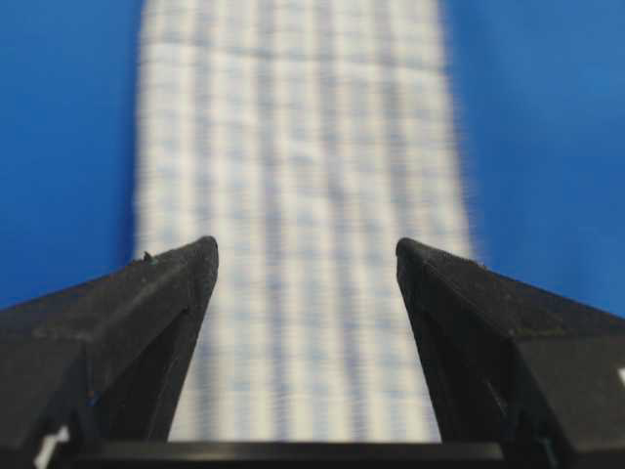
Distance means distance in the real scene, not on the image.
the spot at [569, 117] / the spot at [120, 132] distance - 8 inches.
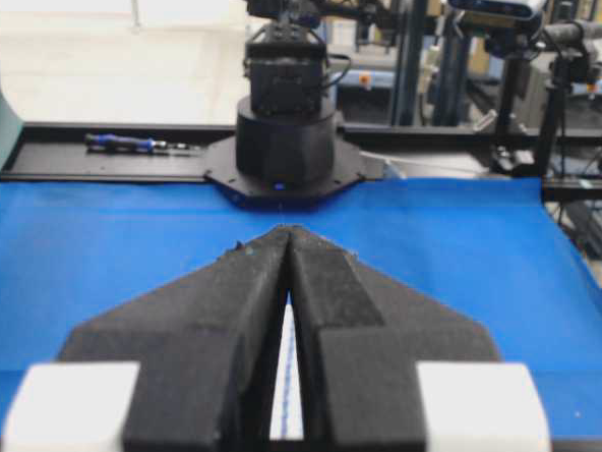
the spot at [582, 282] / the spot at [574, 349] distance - 4 inches.
